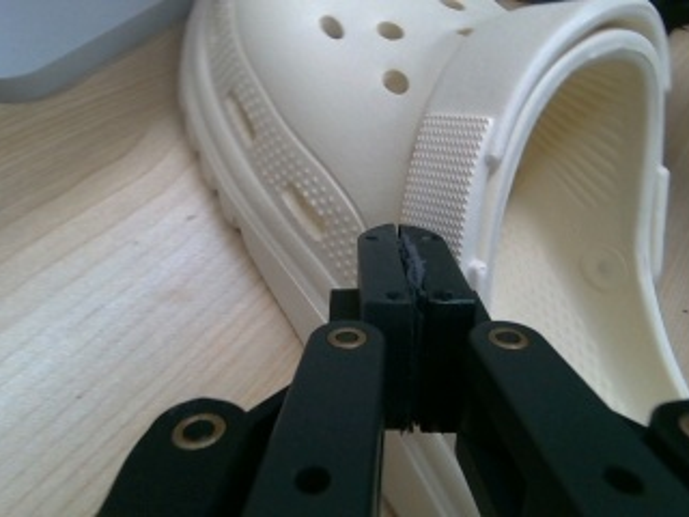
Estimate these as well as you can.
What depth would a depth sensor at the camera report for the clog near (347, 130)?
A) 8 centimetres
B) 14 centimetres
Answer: B)
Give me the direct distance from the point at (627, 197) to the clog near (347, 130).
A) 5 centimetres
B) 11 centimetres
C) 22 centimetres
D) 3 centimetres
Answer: B)
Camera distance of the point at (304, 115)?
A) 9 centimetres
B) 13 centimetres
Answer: B)
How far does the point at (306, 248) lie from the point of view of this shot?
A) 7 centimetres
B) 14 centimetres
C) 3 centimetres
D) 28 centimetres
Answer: B)
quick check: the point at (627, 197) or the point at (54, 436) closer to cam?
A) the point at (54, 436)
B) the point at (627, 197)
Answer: A)
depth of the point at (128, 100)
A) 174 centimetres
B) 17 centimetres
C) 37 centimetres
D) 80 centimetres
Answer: B)
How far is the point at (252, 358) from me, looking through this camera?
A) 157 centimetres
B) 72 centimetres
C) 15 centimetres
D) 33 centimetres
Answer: C)
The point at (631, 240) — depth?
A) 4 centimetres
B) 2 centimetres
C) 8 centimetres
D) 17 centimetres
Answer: D)
